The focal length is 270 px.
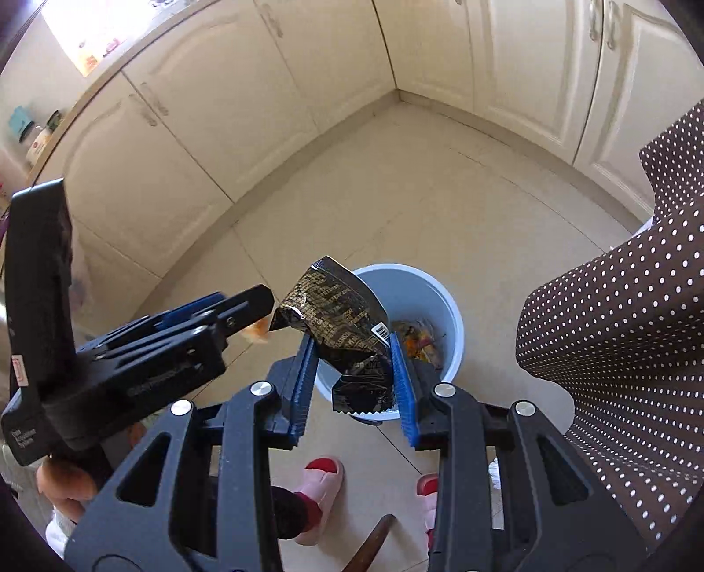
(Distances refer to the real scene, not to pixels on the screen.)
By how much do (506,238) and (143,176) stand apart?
1108 mm

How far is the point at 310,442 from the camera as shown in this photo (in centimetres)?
57.4

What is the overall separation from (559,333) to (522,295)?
0.42 meters

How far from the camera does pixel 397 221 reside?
0.79 meters

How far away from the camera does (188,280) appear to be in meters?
0.94

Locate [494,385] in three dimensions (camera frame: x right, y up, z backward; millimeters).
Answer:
(322, -260, -525)

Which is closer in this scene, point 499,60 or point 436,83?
point 499,60

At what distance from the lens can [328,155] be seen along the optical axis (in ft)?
3.35

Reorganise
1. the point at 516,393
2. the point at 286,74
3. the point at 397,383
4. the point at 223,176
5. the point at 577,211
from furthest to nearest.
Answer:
1. the point at 223,176
2. the point at 286,74
3. the point at 577,211
4. the point at 516,393
5. the point at 397,383

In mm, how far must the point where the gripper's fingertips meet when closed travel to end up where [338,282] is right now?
33

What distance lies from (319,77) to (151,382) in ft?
3.39

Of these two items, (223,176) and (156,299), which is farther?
(156,299)

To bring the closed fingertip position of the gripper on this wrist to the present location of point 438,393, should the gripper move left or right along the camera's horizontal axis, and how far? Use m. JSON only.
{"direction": "right", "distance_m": 0.025}

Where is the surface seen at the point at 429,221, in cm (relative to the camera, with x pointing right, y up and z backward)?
(21.7, 14.4, -76.0)

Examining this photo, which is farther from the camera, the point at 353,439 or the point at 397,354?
the point at 353,439

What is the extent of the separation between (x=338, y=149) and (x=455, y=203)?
1.751 feet

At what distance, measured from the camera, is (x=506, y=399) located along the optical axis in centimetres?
50.0

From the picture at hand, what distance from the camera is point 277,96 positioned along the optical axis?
2.471 feet

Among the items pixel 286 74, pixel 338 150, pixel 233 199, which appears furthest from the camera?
pixel 338 150

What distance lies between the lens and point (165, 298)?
3.100 ft

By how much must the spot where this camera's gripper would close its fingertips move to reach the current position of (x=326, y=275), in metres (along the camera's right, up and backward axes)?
(-0.015, 0.035, -0.010)

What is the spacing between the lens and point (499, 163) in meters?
0.79

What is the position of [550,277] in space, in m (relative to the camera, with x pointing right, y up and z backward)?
(0.522, -0.016, -0.586)

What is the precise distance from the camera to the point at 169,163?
26.13 inches

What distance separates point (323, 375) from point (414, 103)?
116.5 cm

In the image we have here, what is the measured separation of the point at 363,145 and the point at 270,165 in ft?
1.21

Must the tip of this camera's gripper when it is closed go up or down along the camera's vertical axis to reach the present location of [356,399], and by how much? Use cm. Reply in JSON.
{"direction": "down", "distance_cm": 2.0}
